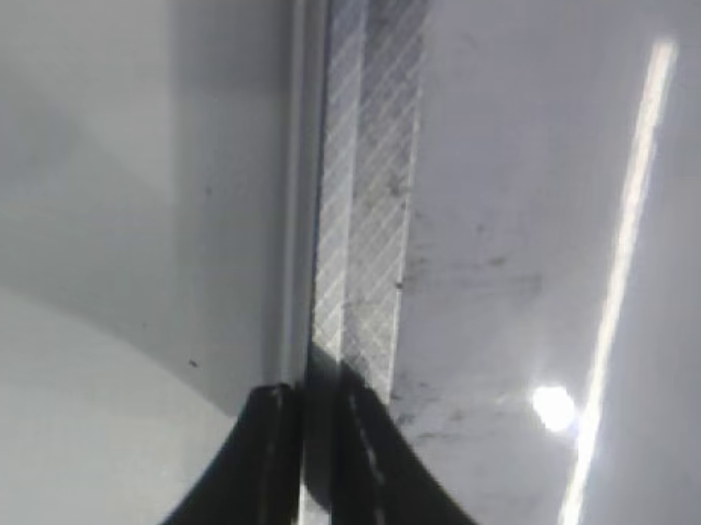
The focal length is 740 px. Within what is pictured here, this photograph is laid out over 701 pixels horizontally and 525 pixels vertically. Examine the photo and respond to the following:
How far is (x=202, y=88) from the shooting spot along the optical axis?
0.355 feet

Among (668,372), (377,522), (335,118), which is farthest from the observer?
(668,372)

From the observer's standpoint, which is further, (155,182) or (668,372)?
(668,372)

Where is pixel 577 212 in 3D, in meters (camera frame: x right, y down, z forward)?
(0.039, -0.009, 0.131)

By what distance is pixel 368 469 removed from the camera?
0.091m

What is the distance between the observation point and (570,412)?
14.7cm

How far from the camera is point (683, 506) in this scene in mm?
170

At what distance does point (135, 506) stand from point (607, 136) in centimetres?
10.3

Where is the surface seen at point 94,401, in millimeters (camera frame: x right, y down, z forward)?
(-42, 23, 121)

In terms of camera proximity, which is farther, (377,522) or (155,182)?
(155,182)

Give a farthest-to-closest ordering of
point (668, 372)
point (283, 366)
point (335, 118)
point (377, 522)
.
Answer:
point (668, 372) > point (283, 366) > point (335, 118) > point (377, 522)

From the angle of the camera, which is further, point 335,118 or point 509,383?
point 509,383

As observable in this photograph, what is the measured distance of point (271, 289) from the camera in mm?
125

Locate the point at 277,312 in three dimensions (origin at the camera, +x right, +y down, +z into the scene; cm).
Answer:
(-1.2, 0.9, 12.7)

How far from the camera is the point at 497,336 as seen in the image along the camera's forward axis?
0.439ft

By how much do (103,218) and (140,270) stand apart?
0.034 ft

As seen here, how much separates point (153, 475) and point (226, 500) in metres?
0.053

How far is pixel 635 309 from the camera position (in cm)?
14.4

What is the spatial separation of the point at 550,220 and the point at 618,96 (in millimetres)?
23

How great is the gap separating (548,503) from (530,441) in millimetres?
17

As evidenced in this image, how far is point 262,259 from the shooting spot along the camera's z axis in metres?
0.122

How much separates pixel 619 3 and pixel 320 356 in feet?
0.238

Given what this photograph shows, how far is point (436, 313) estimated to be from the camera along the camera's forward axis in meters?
0.127
